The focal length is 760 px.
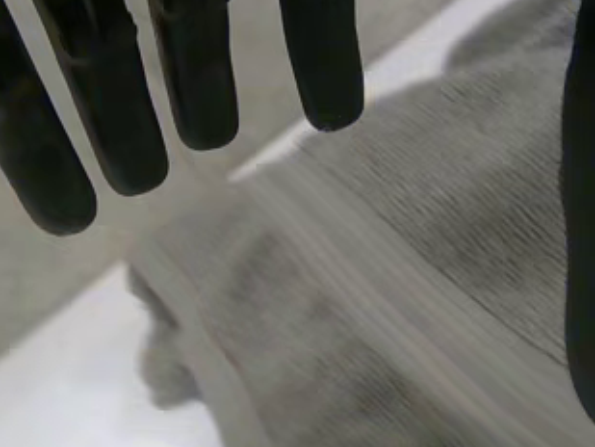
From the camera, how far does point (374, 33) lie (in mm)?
784

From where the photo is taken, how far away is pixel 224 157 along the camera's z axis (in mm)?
723

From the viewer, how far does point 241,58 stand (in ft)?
2.38

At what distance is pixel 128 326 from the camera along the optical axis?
516 millimetres

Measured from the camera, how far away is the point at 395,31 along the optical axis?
793 mm
